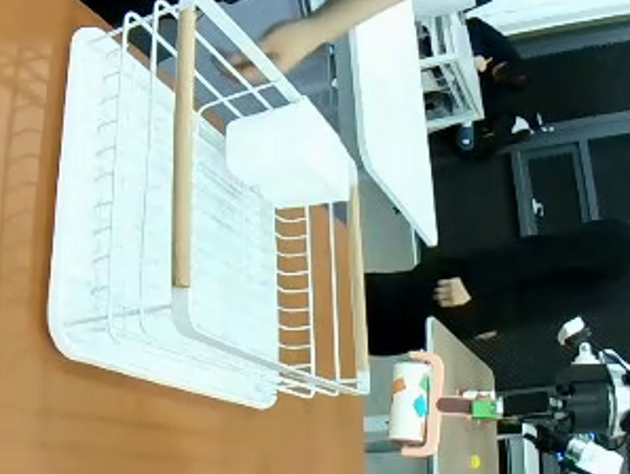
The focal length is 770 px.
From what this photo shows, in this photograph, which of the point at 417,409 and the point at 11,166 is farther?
the point at 417,409

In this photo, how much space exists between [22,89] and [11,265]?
149 mm

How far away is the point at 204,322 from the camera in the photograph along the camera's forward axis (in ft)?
2.662

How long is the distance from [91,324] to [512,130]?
10.149ft

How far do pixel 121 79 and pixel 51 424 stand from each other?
0.323 metres

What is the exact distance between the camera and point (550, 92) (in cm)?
346.8

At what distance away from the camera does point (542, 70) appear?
11.500 feet

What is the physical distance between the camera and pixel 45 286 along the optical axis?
589 millimetres

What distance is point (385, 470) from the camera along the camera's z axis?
191.0 centimetres

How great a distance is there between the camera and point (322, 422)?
1.081 meters

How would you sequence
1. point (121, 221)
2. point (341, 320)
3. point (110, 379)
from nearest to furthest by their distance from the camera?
point (110, 379) < point (121, 221) < point (341, 320)

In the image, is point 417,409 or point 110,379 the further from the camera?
point 417,409

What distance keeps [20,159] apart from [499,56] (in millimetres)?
3241

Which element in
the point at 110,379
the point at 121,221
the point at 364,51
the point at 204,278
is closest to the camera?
the point at 110,379

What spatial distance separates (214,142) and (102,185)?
9.82 inches

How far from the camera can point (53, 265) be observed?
0.596 metres

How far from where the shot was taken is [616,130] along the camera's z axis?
3.317m

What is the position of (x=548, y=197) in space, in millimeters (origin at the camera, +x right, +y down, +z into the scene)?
(1050, -184, 3346)

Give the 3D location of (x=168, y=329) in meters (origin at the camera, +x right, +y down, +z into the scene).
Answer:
(-0.143, 0.089, 0.733)

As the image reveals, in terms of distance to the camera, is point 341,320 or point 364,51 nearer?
point 341,320

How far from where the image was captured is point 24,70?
0.602 m

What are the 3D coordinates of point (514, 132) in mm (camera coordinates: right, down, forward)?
(922, -490, 3449)

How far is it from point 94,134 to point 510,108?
3.097 meters
